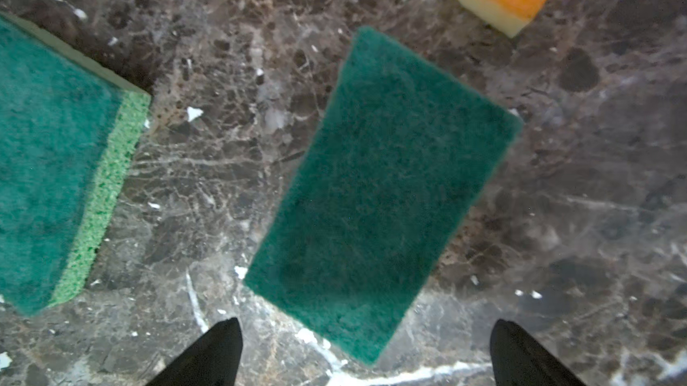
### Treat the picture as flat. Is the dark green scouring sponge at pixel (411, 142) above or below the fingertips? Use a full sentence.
The dark green scouring sponge at pixel (411, 142) appears above the fingertips in the picture.

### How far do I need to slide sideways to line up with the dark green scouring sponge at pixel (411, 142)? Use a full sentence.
The horizontal offset in the image from the tool tip to the dark green scouring sponge at pixel (411, 142) is 0.8 inches to the right.

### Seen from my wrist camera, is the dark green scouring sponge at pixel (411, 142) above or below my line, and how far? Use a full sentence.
From the hand camera's perspective, the dark green scouring sponge at pixel (411, 142) is offset from the gripper centerline by 2.0 inches up.

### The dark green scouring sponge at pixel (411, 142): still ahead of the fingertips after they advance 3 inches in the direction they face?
no

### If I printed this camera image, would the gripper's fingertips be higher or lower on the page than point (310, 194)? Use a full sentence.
In the camera image, the gripper's fingertips appear lower than point (310, 194).

